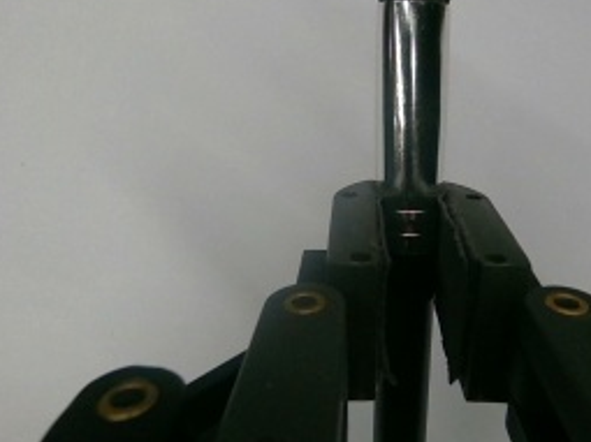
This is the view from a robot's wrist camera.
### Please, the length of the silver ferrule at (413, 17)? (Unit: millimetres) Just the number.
30

